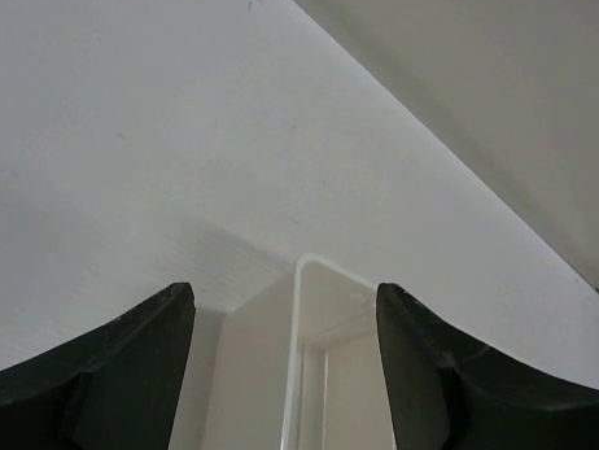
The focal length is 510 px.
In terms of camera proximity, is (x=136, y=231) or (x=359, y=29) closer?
(x=136, y=231)

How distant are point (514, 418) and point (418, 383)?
0.149ft

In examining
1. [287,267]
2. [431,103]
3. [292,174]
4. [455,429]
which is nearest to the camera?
[455,429]

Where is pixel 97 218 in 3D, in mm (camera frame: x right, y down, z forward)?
(-119, -4, 303)

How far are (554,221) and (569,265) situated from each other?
0.090 m

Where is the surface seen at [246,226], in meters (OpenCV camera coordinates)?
(-0.039, 0.001, 0.379)

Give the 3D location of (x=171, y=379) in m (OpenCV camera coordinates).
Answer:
(-0.032, 0.038, 0.125)

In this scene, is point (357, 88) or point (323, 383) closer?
point (323, 383)

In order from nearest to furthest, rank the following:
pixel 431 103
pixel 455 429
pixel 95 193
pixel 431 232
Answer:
pixel 455 429 < pixel 95 193 < pixel 431 232 < pixel 431 103

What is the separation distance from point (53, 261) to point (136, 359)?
205mm

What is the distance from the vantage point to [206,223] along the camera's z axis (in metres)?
0.355

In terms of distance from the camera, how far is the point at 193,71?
40.5cm

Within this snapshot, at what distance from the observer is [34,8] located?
330 mm

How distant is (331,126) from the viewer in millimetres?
505

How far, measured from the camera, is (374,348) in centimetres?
33.9

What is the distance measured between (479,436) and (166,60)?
0.381 m

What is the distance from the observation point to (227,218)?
370 mm

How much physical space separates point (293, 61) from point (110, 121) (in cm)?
22.8

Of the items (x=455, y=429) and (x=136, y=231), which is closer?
(x=455, y=429)

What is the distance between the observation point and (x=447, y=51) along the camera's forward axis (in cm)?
60.9

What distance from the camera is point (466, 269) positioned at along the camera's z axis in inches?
22.75

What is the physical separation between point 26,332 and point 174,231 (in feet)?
0.361

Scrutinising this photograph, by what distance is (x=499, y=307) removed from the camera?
0.598m
